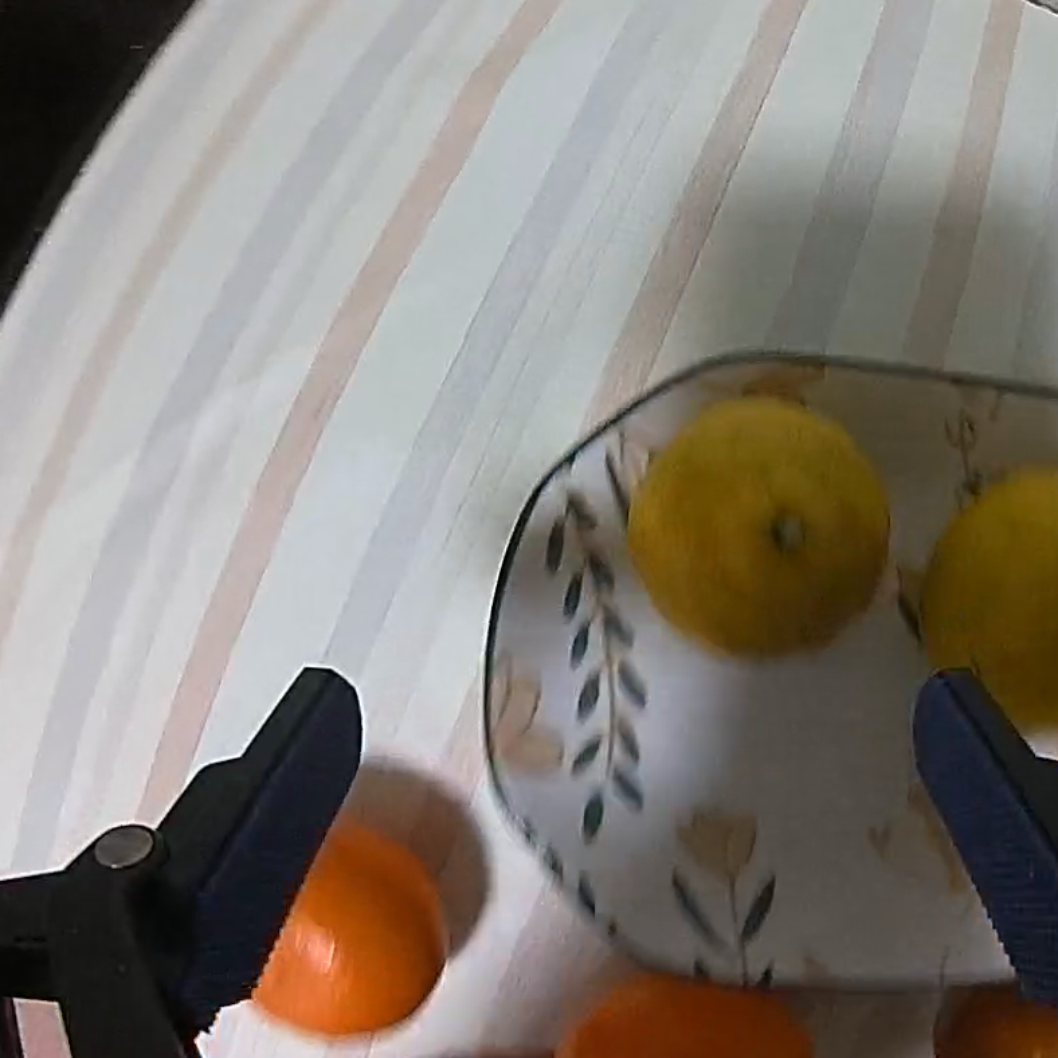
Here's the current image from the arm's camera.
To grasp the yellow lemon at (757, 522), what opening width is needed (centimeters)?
The estimated width of the yellow lemon at (757, 522) is 6 centimeters.

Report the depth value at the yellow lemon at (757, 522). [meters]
The distance between the lens and the yellow lemon at (757, 522) is 0.16 meters.

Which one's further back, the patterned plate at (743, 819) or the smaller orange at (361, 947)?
Between the patterned plate at (743, 819) and the smaller orange at (361, 947), the one lying at greater depth is the patterned plate.

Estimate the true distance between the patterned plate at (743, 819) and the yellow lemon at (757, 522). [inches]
The real-world distance between the patterned plate at (743, 819) and the yellow lemon at (757, 522) is approximately 4 inches.

